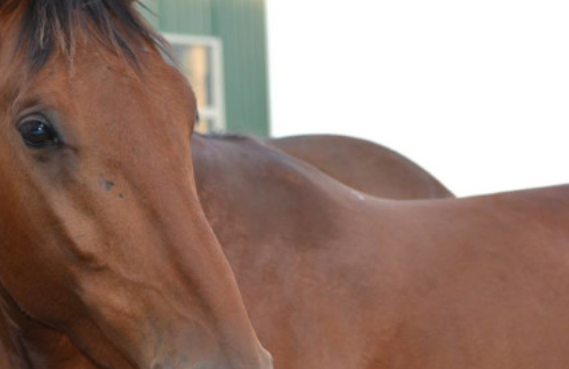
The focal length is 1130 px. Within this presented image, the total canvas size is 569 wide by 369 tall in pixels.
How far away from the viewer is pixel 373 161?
5615 millimetres

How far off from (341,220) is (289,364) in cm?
52

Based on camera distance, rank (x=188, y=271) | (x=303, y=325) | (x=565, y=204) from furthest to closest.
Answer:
(x=565, y=204)
(x=303, y=325)
(x=188, y=271)

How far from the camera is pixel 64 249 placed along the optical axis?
2359mm

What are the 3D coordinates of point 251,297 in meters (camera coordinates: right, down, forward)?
(-0.08, 0.29, 2.88)

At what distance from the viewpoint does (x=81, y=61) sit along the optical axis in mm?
2380

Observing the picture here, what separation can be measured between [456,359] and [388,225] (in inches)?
17.3

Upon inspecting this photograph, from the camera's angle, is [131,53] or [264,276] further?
[264,276]

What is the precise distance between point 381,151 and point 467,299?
2611 mm

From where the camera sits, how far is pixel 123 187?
2.28 m

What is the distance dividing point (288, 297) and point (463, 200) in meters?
0.87

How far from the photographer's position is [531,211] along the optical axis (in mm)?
3546

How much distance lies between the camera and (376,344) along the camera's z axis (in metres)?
2.96

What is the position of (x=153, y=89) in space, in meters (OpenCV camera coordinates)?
(-0.28, -0.20, 2.40)

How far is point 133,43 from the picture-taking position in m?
2.47

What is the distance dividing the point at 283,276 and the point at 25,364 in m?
0.68

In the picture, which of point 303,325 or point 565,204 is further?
point 565,204

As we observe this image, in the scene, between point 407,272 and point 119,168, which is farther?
point 407,272

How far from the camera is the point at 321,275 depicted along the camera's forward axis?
300 cm

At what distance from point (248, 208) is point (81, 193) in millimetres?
817

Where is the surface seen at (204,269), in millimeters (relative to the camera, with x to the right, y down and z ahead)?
(-156, 166, 2220)

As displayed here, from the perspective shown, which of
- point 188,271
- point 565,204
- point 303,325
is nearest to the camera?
point 188,271

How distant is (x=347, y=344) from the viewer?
292 cm
